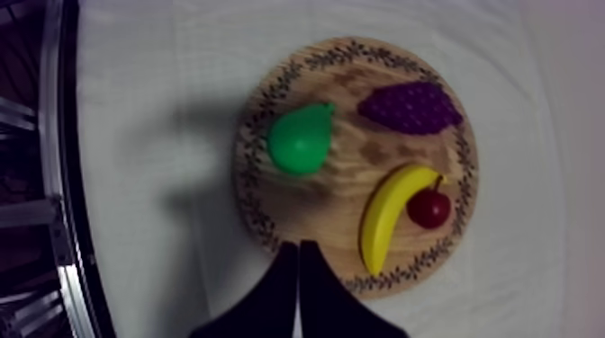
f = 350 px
how far away is the small red fruit from the camera in this shot
In millimetres, please. roughly 374 mm
How far off is the banana near (389, 214) from the grape near (410, 106) (millimetres)? roughly 119 mm
Can you estimate how wide the grape actually is (millimetres)? roughly 59 mm
Can you tell how far the banana is from the camera (millimetres)? roughly 365 mm
how far away is the grape from the camera in this shot
In millimetres, please. roughly 366 mm
